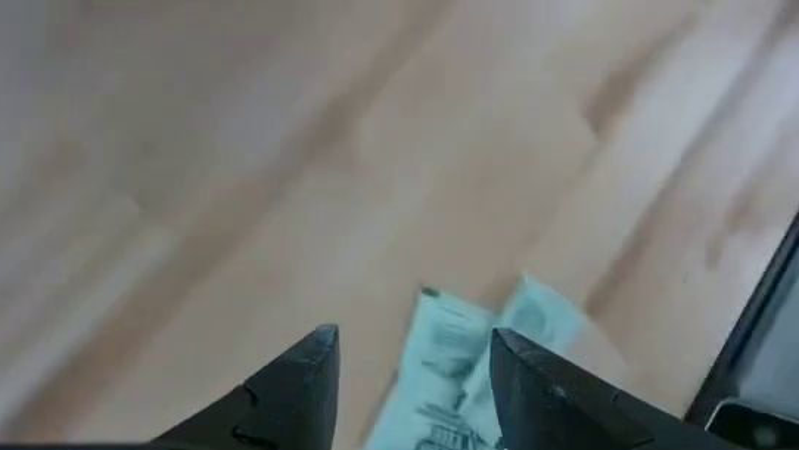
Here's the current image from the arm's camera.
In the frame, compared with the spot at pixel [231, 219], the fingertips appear lower.
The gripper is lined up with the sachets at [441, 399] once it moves 0.012 m to the right and 0.045 m down.
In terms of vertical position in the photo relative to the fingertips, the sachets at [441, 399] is further down.
